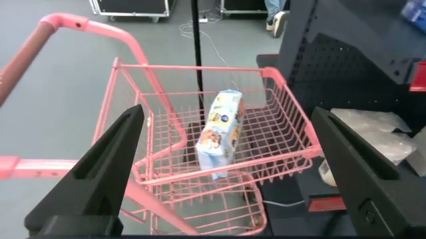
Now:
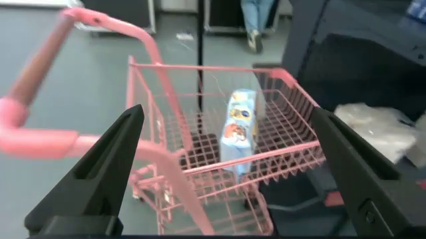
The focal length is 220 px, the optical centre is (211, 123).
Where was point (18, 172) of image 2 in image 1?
[40, 155]
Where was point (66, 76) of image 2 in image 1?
[84, 63]
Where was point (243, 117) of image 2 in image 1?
[221, 122]
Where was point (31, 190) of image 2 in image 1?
hidden
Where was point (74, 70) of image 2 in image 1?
[91, 57]
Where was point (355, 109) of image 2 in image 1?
[350, 115]
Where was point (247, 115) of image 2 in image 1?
[226, 120]
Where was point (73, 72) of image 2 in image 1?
[90, 58]
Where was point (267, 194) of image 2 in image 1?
[264, 189]
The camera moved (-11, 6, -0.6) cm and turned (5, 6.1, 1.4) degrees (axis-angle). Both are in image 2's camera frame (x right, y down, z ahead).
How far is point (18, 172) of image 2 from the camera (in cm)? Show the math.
Same point in image 1: (40, 155)
Lens distortion: small
With the camera's turn undone = (40, 155) rotated by (-5, -6.1, -1.4) degrees = (-4, 184)
Disparity in x = -4 − 18 = -22 px
Pixels from centre = -4 − 211 = -215 px
Depth = (focal length × move right − pixels from centre × move ahead) / disparity = (220 × (-11) − (-215) × (-0.6)) / (-22) = (-2420 − 129) / (-22) = -2549 / (-22) = 115.9 cm
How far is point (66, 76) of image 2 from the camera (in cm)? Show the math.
Same point in image 1: (84, 63)
Lens distortion: small
With the camera's turn undone = (84, 63) rotated by (-5, -6.1, -1.4) degrees = (52, 83)
Disparity in x = 52 − 66 = -14 px
Pixels from centre = 52 − 211 = -159 px
Depth = (focal length × move right − pixels from centre × move ahead) / disparity = (220 × (-11) − (-159) × (-0.6)) / (-14) = (-2420 − 95.4) / (-14) = -2515.4 / (-14) = 179.7 cm
